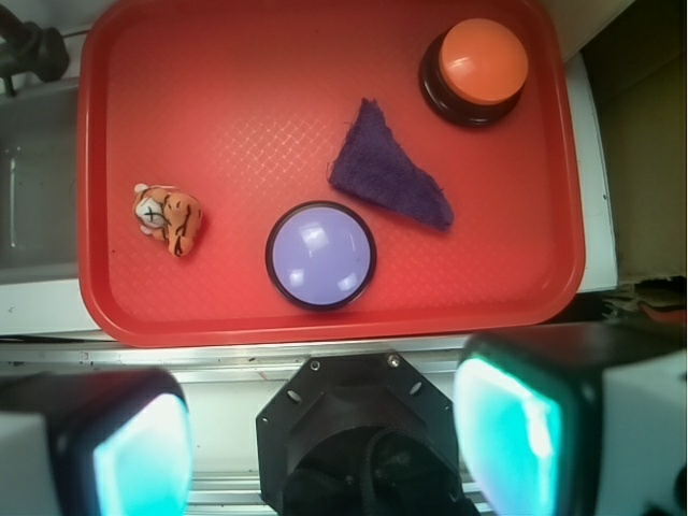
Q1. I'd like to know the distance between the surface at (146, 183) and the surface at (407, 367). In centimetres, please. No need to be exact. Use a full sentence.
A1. The direct distance between the surface at (146, 183) and the surface at (407, 367) works out to 26 centimetres.

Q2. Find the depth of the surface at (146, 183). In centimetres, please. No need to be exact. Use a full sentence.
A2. The depth of the surface at (146, 183) is 29 centimetres.

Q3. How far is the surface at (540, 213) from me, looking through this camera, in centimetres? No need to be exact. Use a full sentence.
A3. The surface at (540, 213) appears at a camera distance of 29 centimetres.

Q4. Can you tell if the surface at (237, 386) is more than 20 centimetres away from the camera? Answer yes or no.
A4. yes

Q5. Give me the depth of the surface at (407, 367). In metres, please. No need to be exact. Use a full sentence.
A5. The range from the camera to the surface at (407, 367) is 0.26 metres.

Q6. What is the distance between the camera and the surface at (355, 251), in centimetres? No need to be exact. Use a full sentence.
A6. The distance from the camera to the surface at (355, 251) is 26 centimetres.

